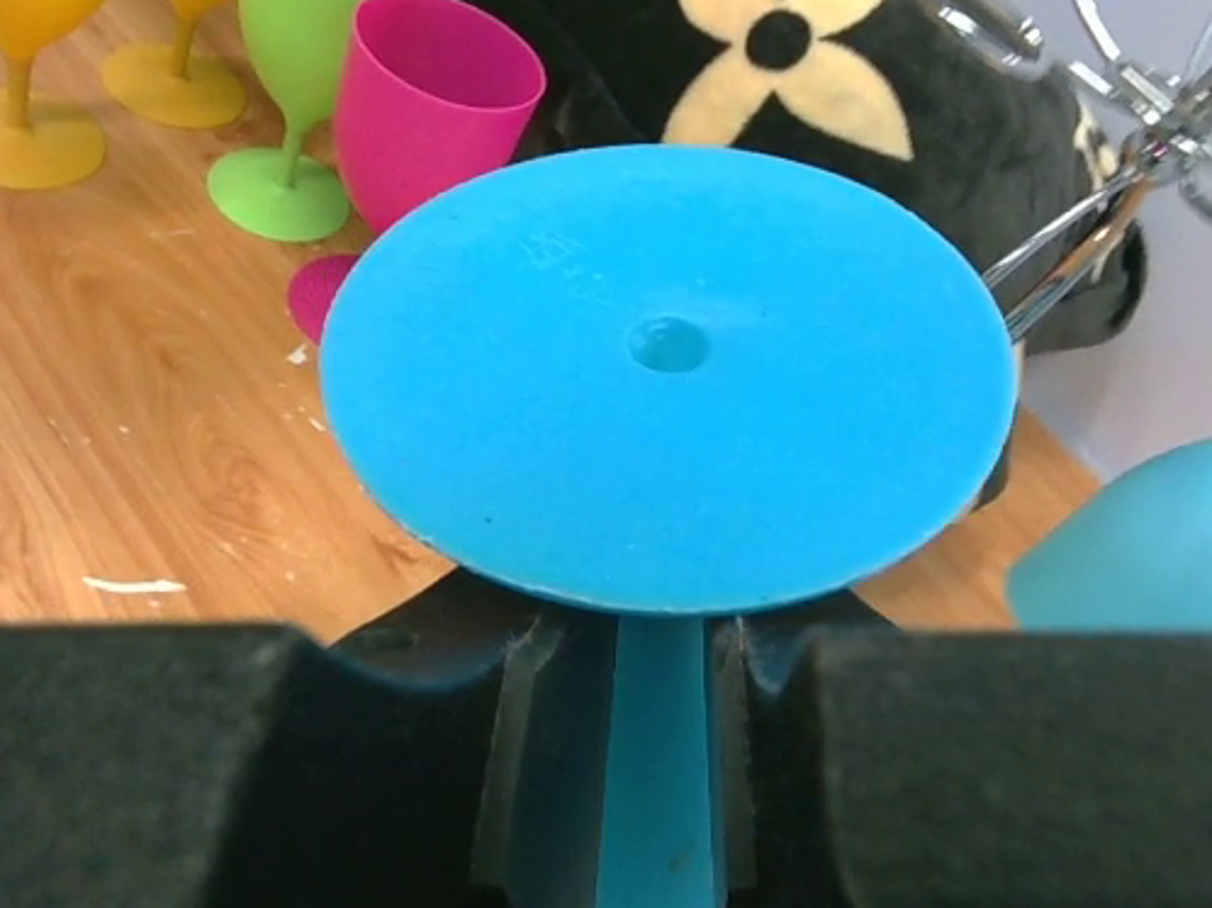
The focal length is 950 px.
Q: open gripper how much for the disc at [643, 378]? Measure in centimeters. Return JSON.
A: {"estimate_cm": 7.1}
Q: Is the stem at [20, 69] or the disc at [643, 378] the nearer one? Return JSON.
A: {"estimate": "disc"}
